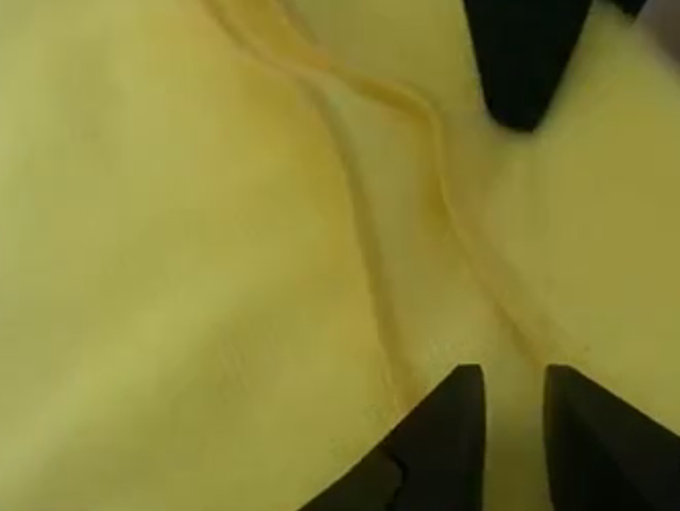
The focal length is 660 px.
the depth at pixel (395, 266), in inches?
about 5.0 inches
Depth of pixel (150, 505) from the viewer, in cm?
about 11.9 centimetres
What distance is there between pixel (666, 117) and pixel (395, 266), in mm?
about 61 millimetres
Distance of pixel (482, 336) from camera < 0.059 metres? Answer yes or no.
no
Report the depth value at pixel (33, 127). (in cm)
about 15.8 centimetres
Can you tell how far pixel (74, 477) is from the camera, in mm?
about 123 millimetres
